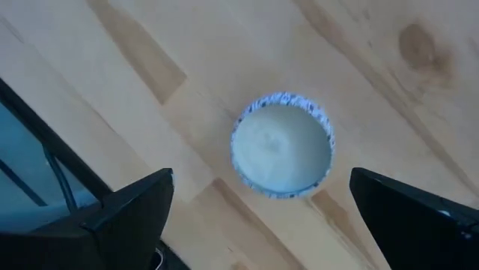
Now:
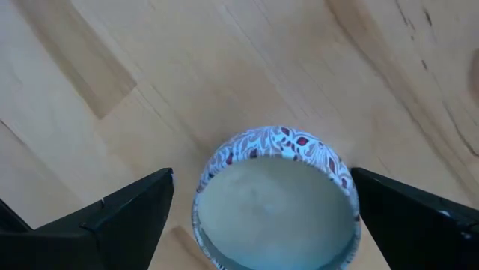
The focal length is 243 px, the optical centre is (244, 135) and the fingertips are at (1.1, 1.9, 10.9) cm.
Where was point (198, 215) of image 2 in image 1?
[233, 148]
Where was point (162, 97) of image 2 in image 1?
[204, 85]
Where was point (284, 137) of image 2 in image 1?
[282, 94]
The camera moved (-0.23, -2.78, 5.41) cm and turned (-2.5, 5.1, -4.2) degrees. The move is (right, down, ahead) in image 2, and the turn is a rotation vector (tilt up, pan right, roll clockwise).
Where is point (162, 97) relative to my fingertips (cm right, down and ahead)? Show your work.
Same point in image 1: (204, 85)
Lens distortion: small
Corrected for the turn = (204, 85) rotated by (2.5, -5.1, 4.2) degrees = (185, 69)
Shift in y = 69 - 97 = -28 px
Pixels from centre = 69 - 135 = -66 px
Depth = (focal length * move down - pixels from centre * move ahead) / shift = (243 * (-2.78) - (-66) * 5.41) / (-28) = (-675.54 - (-357.06)) / (-28) = -318.48 / (-28) = 11.4 cm
Right of the camera = (x - centre x) * depth / focal length = (162 - 244) * 11.4 / 243 = -3.8 cm
Down from the camera = (y - centre y) * depth / focal length = (97 - 135) * 11.4 / 243 = -1.8 cm
Offset = (right, down, depth) - fingertips = (-3.8, -1.8, 11.4) - (1.1, 1.9, 10.9) = (-4.9, -3.7, 0.5) cm
Is that point where the fingertips would close? no
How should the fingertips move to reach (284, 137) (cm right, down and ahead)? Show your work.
Same point in image 1: (282, 94)
Lens distortion: small
Corrected for the turn = (282, 94) rotated by (2.5, -5.1, 4.2) degrees = (264, 86)
Shift in y = 86 - 137 = -51 px
Pixels from centre = 86 - 135 = -49 px
Depth = (focal length * move down - pixels from centre * move ahead) / shift = (243 * (-2.78) - (-49) * 5.41) / (-51) = (-675.54 - (-265.09)) / (-51) = -410.45 / (-51) = 8.0 cm
Right of the camera = (x - centre x) * depth / focal length = (284 - 244) * 8.0 / 243 = 1.3 cm
Down from the camera = (y - centre y) * depth / focal length = (137 - 135) * 8.0 / 243 = 0.1 cm
Offset = (right, down, depth) - fingertips = (1.3, 0.1, 8.0) - (1.1, 1.9, 10.9) = (0.2, -1.8, -2.9) cm
Is that point where the fingertips would close? no
